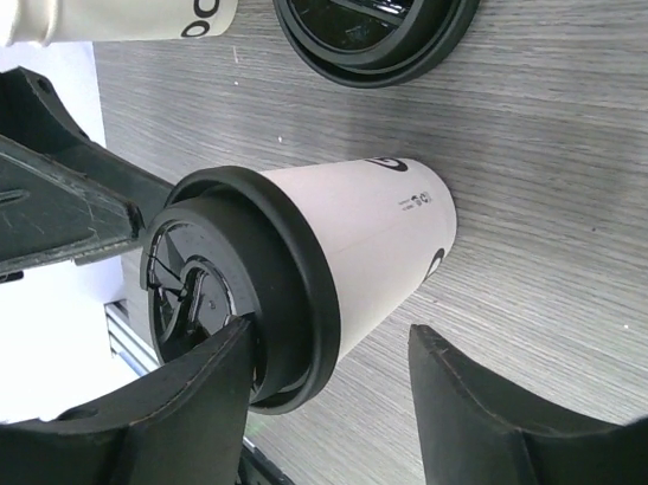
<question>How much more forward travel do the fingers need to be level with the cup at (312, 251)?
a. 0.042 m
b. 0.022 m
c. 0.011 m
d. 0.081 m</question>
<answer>c</answer>
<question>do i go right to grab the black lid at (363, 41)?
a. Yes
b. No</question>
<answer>a</answer>
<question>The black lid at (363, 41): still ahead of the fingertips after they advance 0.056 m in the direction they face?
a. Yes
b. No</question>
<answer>a</answer>
